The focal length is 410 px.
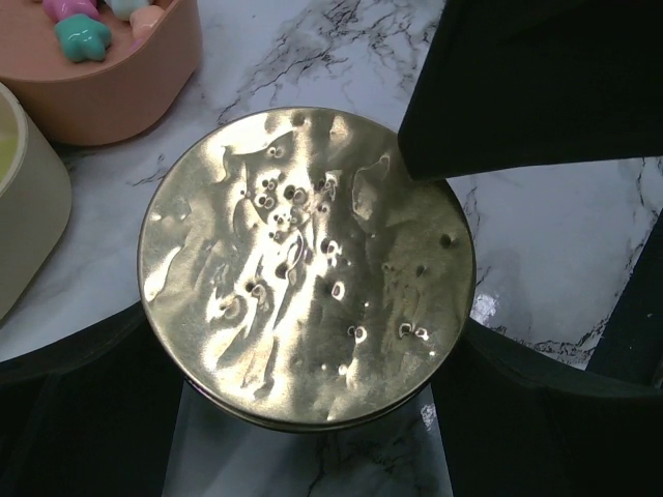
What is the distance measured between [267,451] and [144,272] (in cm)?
8.3

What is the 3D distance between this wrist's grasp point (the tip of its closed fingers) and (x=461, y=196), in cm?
9.3

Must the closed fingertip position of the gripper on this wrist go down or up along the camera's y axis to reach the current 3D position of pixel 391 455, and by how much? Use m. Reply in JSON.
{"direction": "down", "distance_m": 0.054}

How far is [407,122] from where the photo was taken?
92 millimetres

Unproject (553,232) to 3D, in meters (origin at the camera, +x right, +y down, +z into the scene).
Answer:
(0.105, -0.010, 0.193)

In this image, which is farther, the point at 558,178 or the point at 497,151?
the point at 558,178

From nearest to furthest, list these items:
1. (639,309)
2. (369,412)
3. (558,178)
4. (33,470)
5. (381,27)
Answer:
(33,470) → (369,412) → (639,309) → (558,178) → (381,27)

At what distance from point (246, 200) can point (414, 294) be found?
1.85 inches

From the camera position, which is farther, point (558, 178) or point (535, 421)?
point (558, 178)

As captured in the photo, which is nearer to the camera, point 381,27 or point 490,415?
point 490,415

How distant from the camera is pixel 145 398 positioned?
95 mm

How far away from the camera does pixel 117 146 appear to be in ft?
0.593

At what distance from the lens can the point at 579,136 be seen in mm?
66

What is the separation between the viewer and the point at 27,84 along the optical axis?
13.8 centimetres

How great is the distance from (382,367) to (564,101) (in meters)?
0.061

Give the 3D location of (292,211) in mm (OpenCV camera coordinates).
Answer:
(-10, -10, 100)

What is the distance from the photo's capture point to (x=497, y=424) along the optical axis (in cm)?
8.2

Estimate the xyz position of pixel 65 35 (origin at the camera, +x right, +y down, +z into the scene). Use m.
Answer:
(-0.121, -0.098, 0.181)

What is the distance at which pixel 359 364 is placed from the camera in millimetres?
88

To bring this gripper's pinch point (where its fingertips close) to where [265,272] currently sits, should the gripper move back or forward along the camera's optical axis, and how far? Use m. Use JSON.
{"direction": "back", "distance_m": 0.055}

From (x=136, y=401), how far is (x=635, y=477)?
0.092 metres

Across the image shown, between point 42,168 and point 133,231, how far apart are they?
0.039 meters

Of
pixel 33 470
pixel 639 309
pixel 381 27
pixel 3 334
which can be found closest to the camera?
pixel 33 470

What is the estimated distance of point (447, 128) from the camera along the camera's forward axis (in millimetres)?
85

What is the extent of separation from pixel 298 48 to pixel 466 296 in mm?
181

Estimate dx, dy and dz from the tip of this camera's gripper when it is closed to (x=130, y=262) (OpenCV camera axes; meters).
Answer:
(-0.075, -0.015, 0.011)

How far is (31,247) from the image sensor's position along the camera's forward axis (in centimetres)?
13.9
